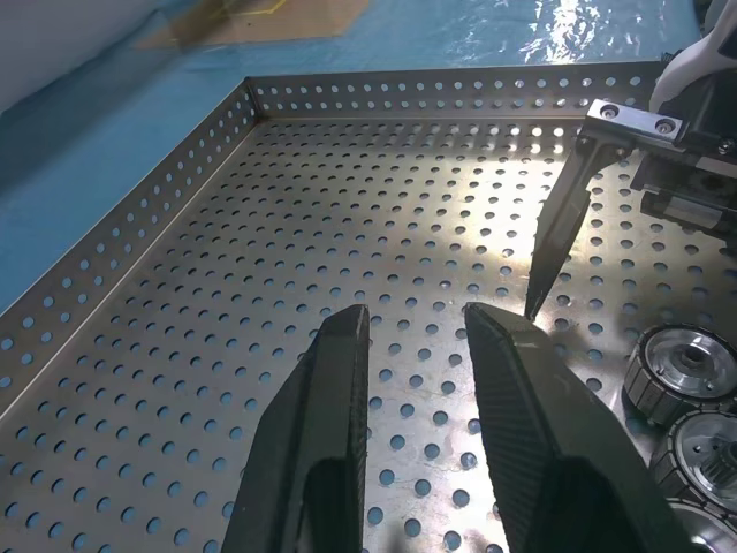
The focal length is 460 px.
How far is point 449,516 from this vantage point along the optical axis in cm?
16.8

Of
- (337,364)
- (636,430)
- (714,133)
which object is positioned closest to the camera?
(337,364)

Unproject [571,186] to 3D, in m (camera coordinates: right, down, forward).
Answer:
(0.079, -0.037, 0.175)

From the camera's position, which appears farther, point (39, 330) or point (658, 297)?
point (39, 330)

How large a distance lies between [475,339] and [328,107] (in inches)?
13.36

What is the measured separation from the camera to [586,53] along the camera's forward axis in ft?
1.245

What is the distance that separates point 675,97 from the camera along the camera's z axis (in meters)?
0.164

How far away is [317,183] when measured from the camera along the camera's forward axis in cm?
33.1

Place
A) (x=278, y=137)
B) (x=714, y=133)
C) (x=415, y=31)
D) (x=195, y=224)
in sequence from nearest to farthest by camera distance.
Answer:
(x=714, y=133)
(x=195, y=224)
(x=278, y=137)
(x=415, y=31)

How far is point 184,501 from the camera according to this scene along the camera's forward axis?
0.194 metres

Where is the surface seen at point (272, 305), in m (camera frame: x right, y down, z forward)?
(-0.054, 0.014, 0.259)

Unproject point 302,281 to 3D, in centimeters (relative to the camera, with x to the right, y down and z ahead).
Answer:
(-3.8, 0.0, 26.7)

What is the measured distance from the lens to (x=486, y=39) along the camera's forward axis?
44.2cm

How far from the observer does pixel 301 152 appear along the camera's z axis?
0.365 meters

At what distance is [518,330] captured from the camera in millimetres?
82

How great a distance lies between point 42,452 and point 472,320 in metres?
0.240

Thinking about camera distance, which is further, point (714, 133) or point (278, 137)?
point (278, 137)

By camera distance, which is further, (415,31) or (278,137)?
(415,31)

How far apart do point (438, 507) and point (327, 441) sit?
0.131 meters

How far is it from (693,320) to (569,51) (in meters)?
0.290

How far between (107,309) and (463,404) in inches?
9.09

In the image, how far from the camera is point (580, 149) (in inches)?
6.95

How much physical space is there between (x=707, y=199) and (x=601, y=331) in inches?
2.69
